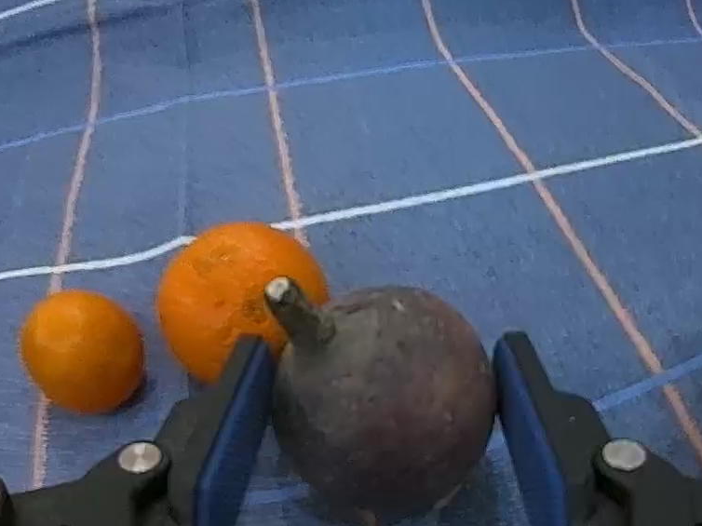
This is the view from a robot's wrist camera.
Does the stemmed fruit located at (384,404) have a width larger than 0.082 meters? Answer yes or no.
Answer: No.
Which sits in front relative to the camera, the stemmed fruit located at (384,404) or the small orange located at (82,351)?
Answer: The stemmed fruit.
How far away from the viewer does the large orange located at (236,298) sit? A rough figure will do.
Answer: Approx. 0.13 meters.
